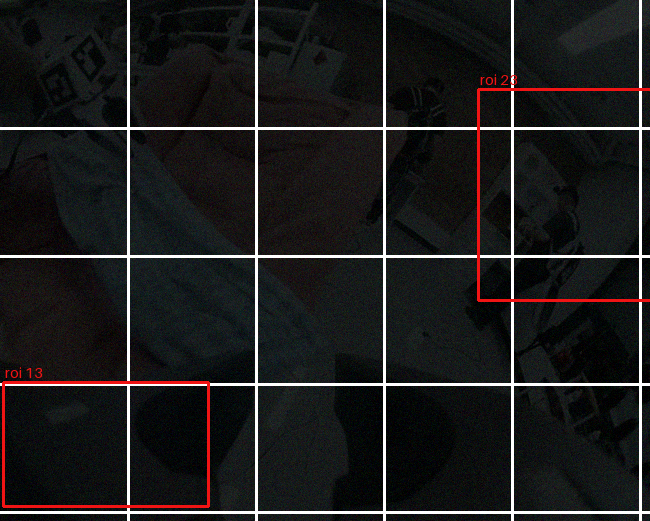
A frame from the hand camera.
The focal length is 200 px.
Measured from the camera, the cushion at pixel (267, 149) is 0.38 metres away.
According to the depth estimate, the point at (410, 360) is 1.15 metres from the camera.
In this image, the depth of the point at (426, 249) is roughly 2.74 metres.
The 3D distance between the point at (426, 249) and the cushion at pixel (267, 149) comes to 2.83 metres.
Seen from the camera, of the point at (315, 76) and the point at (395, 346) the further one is the point at (315, 76).
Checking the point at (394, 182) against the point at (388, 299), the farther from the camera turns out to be the point at (394, 182).
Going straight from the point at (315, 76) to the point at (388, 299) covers 2.37 metres.
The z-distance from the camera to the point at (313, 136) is 0.38 metres.
